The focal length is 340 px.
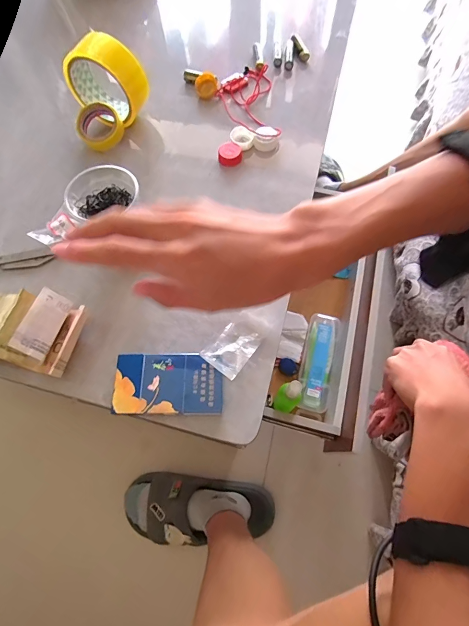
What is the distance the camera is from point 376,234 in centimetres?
23.9

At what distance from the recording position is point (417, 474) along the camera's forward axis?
0.263 m

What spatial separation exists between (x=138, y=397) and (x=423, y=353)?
0.297m

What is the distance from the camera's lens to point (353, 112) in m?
1.642

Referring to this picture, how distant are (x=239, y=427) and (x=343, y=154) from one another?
164.4 cm

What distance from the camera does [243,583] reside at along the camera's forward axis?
35.1cm

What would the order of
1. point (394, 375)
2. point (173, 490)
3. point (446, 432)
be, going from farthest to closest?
point (173, 490)
point (394, 375)
point (446, 432)

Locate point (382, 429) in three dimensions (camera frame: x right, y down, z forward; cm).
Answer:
(17.5, 13.8, 40.6)

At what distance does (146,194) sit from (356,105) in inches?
64.05

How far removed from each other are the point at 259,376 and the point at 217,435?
0.066m

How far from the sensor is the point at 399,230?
0.242m

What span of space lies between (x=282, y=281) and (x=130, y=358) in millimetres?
173

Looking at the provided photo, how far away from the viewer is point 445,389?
309 mm

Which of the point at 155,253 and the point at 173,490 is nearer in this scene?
the point at 155,253

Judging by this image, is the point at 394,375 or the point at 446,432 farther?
the point at 394,375

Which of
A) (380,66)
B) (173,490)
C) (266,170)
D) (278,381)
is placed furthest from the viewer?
(380,66)

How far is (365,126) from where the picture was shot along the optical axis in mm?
1491

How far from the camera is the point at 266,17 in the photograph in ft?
6.100

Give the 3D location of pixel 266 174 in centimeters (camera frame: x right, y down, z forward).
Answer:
(4.2, -18.0, 44.6)

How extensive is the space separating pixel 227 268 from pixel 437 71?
116.3cm

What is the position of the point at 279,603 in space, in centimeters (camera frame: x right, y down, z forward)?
(4.3, 27.9, 33.0)

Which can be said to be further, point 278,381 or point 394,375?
point 278,381

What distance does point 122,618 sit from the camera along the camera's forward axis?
0.910 meters
